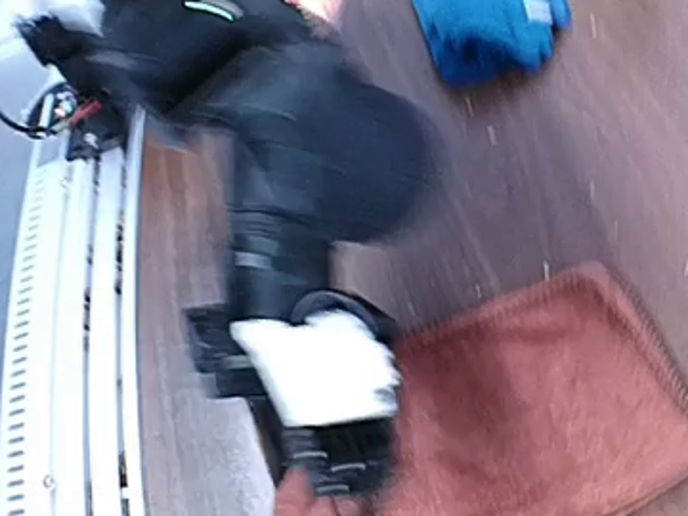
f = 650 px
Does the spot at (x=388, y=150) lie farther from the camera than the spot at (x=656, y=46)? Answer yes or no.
no
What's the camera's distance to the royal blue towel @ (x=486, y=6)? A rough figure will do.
around 0.50 m
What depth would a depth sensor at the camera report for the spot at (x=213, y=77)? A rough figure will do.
around 0.27 m
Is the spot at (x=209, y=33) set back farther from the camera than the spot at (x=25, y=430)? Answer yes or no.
no
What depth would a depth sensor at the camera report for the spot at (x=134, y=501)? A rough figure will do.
around 0.38 m
